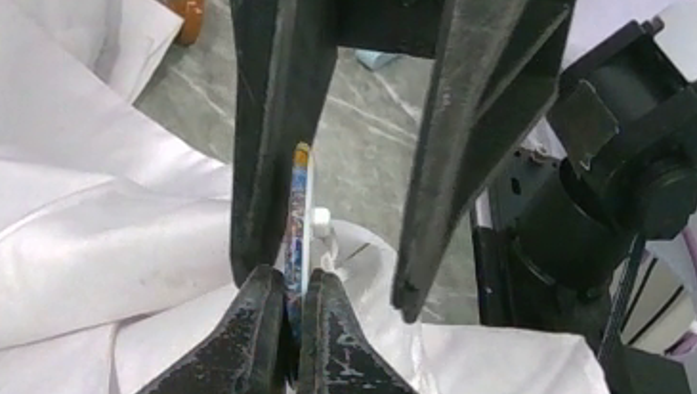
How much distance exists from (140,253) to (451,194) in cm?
21.8

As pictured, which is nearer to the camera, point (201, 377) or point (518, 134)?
point (201, 377)

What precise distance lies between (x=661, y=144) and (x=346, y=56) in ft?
0.873

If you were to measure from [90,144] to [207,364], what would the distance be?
350 mm

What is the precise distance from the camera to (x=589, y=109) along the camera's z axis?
16.24 inches

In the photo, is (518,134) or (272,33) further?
(518,134)

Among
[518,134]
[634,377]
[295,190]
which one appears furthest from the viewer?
[634,377]

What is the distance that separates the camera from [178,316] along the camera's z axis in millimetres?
349

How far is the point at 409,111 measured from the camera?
0.577 metres

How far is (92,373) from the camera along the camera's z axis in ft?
1.057

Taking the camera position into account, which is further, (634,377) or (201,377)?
(634,377)

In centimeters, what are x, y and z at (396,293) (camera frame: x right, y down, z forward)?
(0.9, 1.8, 15.4)

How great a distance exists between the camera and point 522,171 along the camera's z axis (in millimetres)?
552

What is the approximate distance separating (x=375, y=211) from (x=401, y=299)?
33.9 cm

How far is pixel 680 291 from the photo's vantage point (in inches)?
20.93

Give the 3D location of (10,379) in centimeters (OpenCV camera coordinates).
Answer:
(-13.0, 7.0, 31.6)

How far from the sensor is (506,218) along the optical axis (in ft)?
1.682

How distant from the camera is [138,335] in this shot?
0.340 metres

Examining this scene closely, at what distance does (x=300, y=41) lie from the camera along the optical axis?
0.162 m

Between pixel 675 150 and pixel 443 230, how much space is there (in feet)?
0.923

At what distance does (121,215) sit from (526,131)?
0.691ft

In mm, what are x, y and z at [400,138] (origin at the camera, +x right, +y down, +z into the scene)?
(34, -39, 551)

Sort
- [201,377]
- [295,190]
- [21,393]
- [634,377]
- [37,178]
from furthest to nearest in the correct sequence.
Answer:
[634,377]
[37,178]
[21,393]
[295,190]
[201,377]
